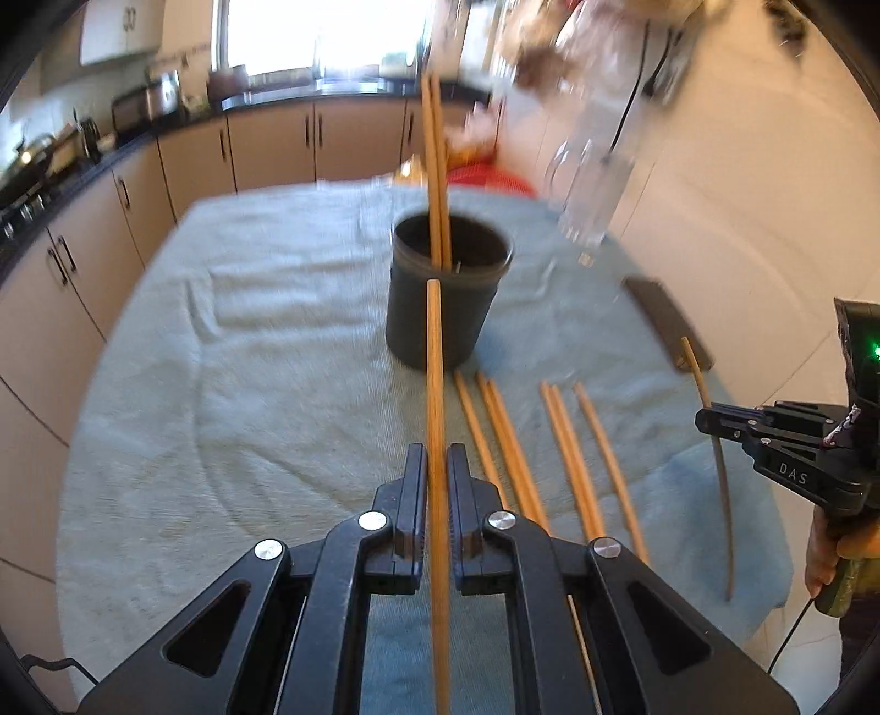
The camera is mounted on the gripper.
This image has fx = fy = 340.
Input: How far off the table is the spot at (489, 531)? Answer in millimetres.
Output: 136 mm
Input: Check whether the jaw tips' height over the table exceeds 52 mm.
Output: Yes
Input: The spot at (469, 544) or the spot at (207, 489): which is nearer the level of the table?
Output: The spot at (207, 489)
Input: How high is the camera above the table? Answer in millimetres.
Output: 213 mm
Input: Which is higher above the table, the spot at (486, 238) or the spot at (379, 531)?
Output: The spot at (379, 531)
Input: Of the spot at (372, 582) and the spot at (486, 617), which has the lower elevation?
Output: The spot at (486, 617)
